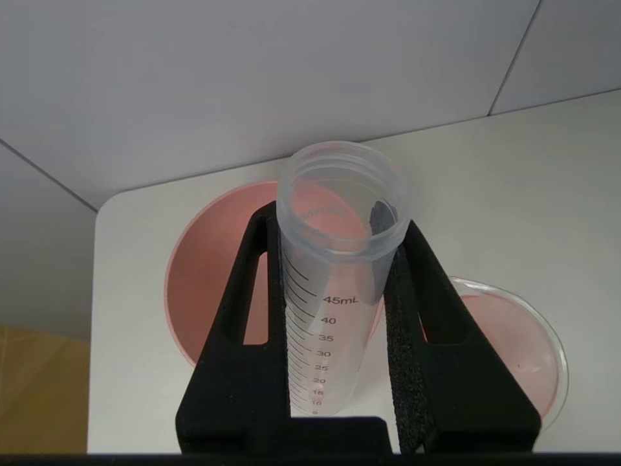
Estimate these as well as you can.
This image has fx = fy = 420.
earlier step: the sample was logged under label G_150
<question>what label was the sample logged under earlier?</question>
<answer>G_150</answer>
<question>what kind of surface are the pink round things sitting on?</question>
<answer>a plain white tabletop</answer>
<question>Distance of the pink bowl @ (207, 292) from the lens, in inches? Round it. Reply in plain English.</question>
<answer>The pink bowl @ (207, 292) lies at roughly 13 inches from the camera.</answer>
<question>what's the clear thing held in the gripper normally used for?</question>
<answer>holding and measuring liquids</answer>
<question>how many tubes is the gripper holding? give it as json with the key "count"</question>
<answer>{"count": 1}</answer>
